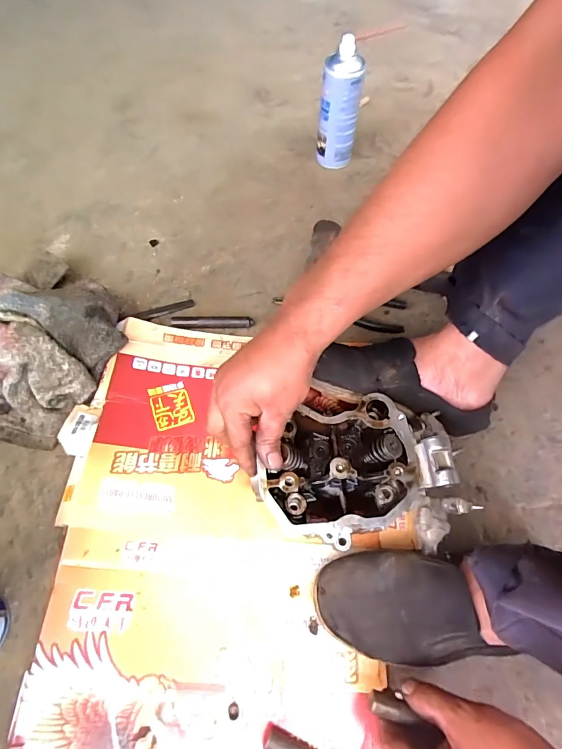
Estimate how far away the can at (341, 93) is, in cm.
67.8
